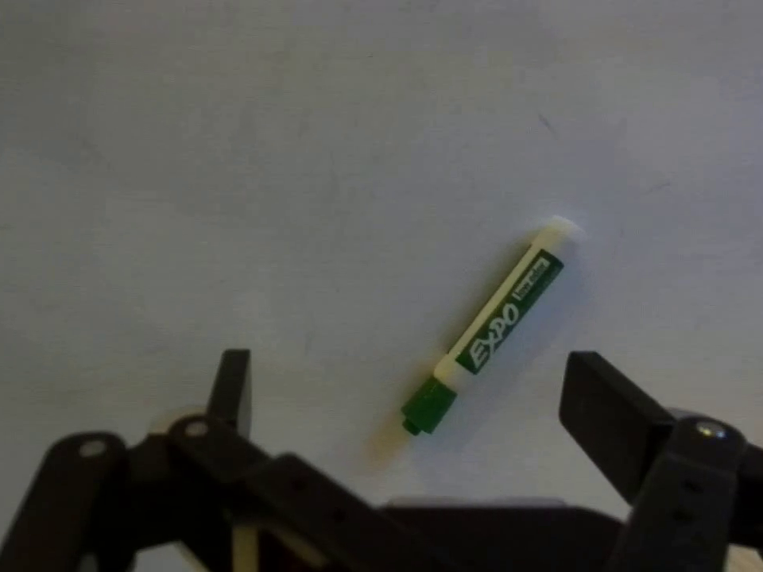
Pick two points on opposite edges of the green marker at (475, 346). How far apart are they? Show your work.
True size ≈ 12.8 cm
Edges: (409, 431), (572, 223)
Apparent size = √((572 − 409)² + (431 − 223)²) = 264 px
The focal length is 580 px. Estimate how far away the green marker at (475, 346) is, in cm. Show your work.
Depth = focal length × true size ÷ apparent size = 580 × 12.8 ÷ 264 = 28.1 cm
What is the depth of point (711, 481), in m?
0.092
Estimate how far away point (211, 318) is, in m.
0.283
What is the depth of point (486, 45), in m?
0.267
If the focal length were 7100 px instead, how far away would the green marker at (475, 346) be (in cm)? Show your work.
Depth = focal length × true size ÷ apparent size = 7100 × 12.8 ÷ 264 = 344.2 cm
